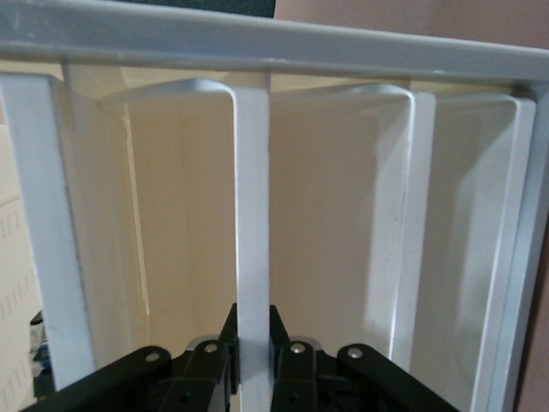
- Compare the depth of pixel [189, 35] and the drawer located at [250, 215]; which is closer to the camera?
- Pretty sure it's pixel [189, 35].
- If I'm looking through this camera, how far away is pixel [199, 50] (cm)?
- The camera is 10.0 centimetres from pixel [199, 50].
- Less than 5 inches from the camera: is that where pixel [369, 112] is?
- no
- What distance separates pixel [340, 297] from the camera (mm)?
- Its depth is about 198 millimetres.
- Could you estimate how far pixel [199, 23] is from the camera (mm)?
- 98 millimetres, roughly.
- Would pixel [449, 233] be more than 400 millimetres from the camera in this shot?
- no
